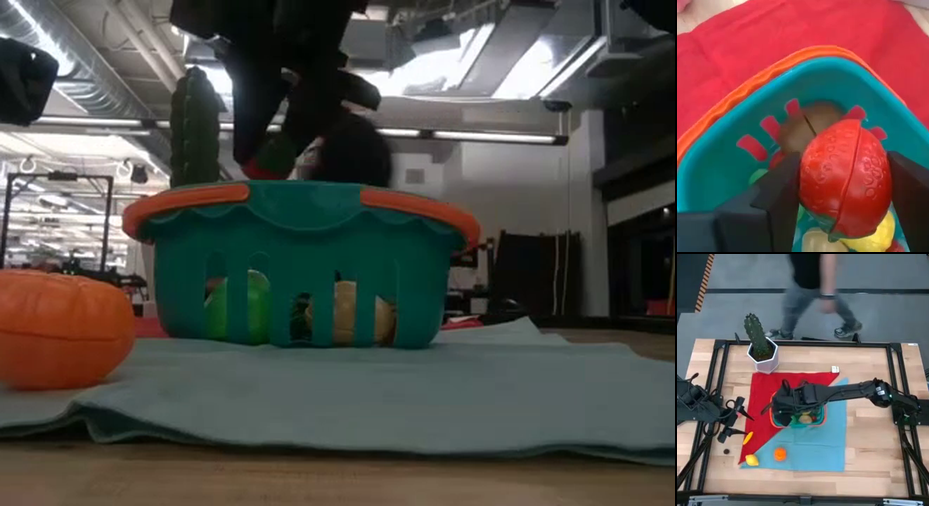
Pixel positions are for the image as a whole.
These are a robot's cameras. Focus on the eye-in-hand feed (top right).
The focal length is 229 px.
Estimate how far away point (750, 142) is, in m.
0.215
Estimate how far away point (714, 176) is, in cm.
18.0
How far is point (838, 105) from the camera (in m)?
0.217
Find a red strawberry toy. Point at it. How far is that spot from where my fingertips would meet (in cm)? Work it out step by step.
Where the fingertips would meet: pixel (847, 163), depth ≈ 10.9 cm
Red strawberry toy: pixel (843, 175), depth ≈ 8.2 cm
Ahead = object depth - fingertip depth = 8.2 - 10.9 = -2.7 cm
Right of the fingertips ≈ -0.4 cm
Down from the fingertips ≈ 0.0 cm
Distance = √(ahead² + right² + down²) = √((-2.7)² + (-0.4)² + 0.0²) = 2.7 cm
